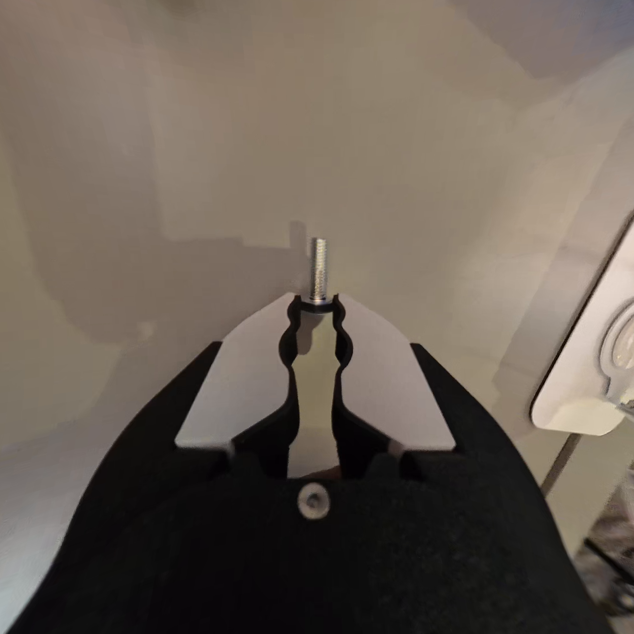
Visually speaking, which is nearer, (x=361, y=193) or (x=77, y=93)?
(x=77, y=93)

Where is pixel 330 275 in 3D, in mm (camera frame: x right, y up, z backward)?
(8, 25, -162)

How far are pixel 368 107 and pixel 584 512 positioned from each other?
566mm

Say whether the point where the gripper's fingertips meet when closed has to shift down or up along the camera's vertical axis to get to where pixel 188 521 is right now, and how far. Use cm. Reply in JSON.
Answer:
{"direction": "down", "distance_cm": 4.5}

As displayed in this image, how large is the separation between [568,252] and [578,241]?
0.011 m

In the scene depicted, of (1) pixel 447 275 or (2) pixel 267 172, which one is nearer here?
(2) pixel 267 172

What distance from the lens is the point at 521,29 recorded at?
0.150 meters

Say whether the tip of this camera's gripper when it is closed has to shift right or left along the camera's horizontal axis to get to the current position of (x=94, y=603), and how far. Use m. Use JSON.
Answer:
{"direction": "left", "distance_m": 0.031}

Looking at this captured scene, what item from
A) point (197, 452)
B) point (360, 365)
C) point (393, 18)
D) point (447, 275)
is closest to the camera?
point (197, 452)

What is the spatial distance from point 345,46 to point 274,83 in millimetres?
40

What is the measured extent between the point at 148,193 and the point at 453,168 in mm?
171

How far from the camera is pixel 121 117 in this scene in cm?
11.2

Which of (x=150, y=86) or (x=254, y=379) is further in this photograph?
(x=150, y=86)

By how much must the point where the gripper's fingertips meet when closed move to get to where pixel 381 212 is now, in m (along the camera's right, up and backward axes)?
(0.039, 0.053, -0.016)

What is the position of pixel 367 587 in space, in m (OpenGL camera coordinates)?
(0.007, -0.040, -0.040)

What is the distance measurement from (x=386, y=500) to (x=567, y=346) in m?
0.293

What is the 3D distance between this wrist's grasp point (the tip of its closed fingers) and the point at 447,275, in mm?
104

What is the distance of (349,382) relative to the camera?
0.079 metres

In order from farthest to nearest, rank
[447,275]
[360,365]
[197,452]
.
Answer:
[447,275], [360,365], [197,452]

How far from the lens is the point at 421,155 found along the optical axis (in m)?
0.156

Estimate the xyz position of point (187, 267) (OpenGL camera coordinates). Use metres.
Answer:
(-0.067, 0.025, -0.137)

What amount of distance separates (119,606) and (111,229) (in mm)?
136

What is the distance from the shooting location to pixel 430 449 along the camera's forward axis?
2.44 inches

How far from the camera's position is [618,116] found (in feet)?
0.620

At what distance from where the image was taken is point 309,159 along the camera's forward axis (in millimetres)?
139

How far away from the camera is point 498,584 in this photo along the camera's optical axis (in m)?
0.040

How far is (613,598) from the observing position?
2.831 m
